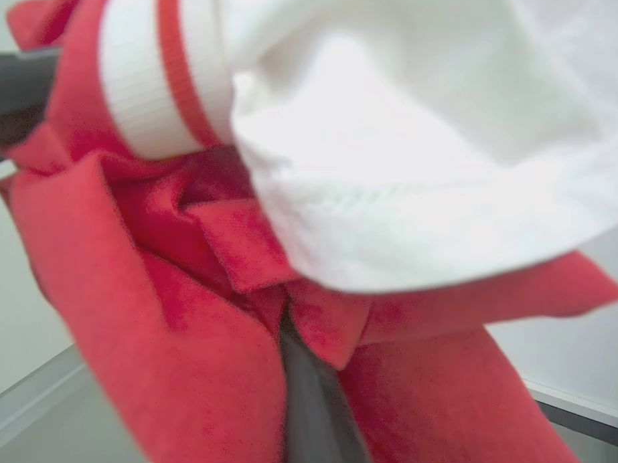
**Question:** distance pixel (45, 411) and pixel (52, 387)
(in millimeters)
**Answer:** 53

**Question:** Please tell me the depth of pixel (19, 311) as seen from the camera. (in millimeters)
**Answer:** 573

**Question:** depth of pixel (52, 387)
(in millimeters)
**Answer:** 636

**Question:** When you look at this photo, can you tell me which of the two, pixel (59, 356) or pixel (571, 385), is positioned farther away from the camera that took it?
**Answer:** pixel (59, 356)

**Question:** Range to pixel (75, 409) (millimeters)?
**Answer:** 622

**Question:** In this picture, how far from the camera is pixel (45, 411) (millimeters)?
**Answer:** 623

